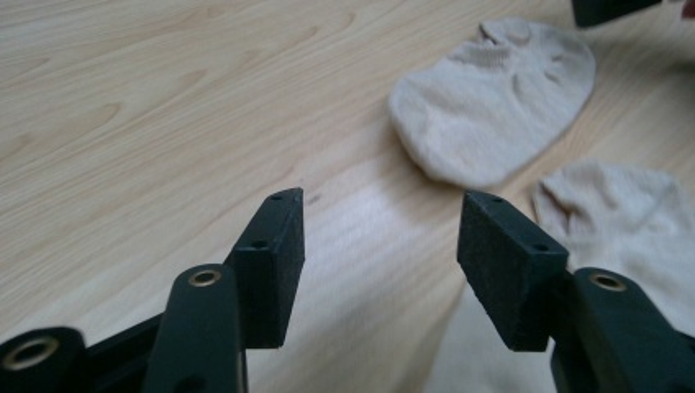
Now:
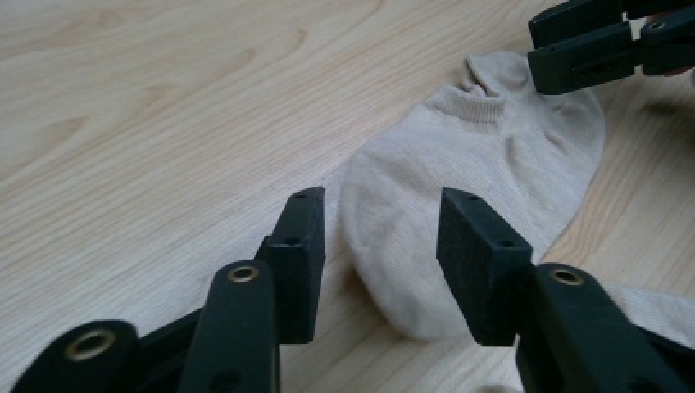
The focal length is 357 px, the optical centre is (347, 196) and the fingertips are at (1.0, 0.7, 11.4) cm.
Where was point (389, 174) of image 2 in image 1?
[421, 95]
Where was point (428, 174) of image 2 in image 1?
[451, 96]
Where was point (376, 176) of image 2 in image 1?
[411, 94]
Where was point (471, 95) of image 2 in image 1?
[483, 46]
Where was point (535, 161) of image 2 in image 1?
[534, 88]
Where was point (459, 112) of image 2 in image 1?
[475, 59]
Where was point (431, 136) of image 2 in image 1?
[454, 74]
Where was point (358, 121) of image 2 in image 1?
[394, 72]
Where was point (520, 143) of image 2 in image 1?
[523, 77]
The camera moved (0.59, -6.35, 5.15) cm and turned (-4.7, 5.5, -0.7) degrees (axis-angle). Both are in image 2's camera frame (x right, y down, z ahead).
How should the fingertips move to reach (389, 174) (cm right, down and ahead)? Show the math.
In image 1: (421, 95)
Lens distortion: small
Corrected for the turn = (421, 95) rotated by (4.7, -5.5, 0.7) degrees = (389, 65)
Parallax in y = 65 - 174 = -109 px
Pixels from centre = 65 - 196 = -131 px
Depth = (focal length × move down - pixels from centre × move ahead) / parallax = (357 × (-6.35) - (-131) × 5.15) / (-109) = (-2266.95 - (-674.65)) / (-109) = -1592.3 / (-109) = 14.6 cm
Right of the camera = (x - centre x) × depth / focal length = (389 - 347) × 14.6 / 357 = 1.7 cm
Down from the camera = (y - centre y) × depth / focal length = (174 - 196) × 14.6 / 357 = -0.9 cm
Offset = (right, down, depth) - fingertips = (1.7, -0.9, 14.6) - (1.0, 0.7, 11.4) = (0.7, -1.6, 3.2) cm
Would the fingertips close on that exact spot? no
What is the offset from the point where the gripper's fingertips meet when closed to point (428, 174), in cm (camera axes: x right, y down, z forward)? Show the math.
In image 1: (451, 96)
Lens distortion: small
Corrected for the turn = (451, 96) rotated by (4.7, -5.5, 0.7) degrees = (418, 67)
Parallax in y = 67 - 174 = -107 px
Pixels from centre = 67 - 196 = -129 px
Depth = (focal length × move down - pixels from centre × move ahead) / parallax = (357 × (-6.35) - (-129) × 5.15) / (-107) = (-2266.95 - (-664.35)) / (-107) = -1602.6 / (-107) = 15.0 cm
Right of the camera = (x - centre x) × depth / focal length = (428 - 347) × 15.0 / 357 = 3.4 cm
Down from the camera = (y - centre y) × depth / focal length = (174 - 196) × 15.0 / 357 = -0.9 cm
Offset = (right, down, depth) - fingertips = (3.4, -0.9, 15.0) - (1.0, 0.7, 11.4) = (2.4, -1.6, 3.6) cm
Would the fingertips close on that exact spot? no
